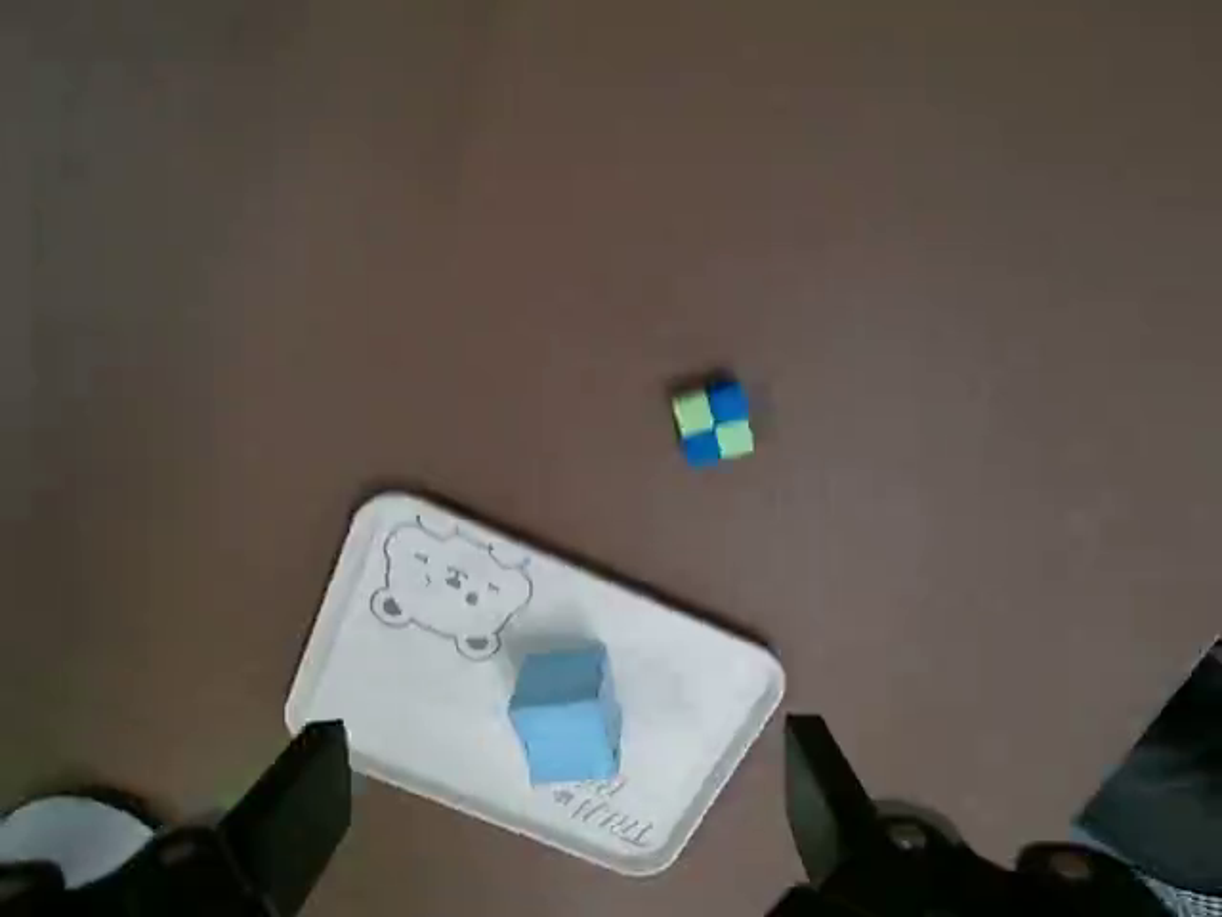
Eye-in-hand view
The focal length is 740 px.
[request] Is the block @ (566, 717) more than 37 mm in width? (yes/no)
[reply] yes
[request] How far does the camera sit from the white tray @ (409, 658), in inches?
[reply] 20.0 in
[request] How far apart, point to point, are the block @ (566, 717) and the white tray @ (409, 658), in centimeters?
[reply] 12.5 cm
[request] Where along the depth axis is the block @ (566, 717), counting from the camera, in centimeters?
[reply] 45.7 cm
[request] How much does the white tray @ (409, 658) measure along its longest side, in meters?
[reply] 0.308 m
